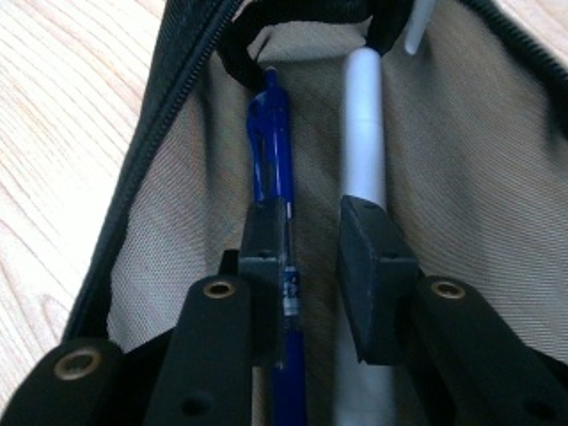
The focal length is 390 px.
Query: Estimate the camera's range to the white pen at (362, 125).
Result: 116 millimeters.
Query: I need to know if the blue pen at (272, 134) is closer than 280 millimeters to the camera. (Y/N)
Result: Y.
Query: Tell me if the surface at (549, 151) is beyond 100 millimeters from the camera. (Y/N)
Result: Y.
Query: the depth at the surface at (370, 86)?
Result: 123 millimeters.
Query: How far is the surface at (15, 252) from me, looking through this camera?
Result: 147 millimeters.
